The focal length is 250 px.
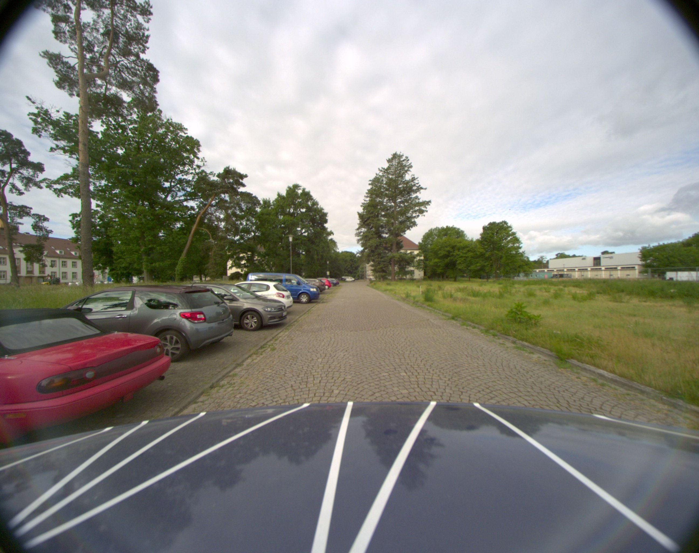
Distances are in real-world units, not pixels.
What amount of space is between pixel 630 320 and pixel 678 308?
183 inches

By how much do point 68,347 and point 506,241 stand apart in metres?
50.6

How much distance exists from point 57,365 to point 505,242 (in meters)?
50.7

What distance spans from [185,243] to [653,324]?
2043 inches

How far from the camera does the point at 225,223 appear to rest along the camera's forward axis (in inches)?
1505

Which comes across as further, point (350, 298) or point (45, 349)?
point (350, 298)

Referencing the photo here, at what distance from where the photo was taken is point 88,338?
11.1 feet

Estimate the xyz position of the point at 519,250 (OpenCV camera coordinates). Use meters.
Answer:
(29.81, -5.09, 43.46)

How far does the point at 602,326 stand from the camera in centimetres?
773

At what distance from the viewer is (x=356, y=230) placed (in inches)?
2382

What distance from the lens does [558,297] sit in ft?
46.1

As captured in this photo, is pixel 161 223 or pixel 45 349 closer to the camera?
pixel 45 349

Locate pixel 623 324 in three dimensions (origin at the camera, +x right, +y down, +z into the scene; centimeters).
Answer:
(880, 148, 794)

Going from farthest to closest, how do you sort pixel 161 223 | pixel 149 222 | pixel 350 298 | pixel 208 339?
pixel 161 223 > pixel 149 222 > pixel 350 298 > pixel 208 339

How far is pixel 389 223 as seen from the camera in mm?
52560

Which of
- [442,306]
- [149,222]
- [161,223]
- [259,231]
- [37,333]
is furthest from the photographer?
[259,231]

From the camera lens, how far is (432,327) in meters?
8.41

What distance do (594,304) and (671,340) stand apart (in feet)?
29.4

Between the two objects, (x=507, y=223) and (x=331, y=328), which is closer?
(x=331, y=328)

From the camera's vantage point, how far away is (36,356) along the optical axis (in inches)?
114

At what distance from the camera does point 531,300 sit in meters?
14.2

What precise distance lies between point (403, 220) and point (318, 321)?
49.1 metres

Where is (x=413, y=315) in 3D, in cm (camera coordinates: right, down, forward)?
(283, 161, 1102)
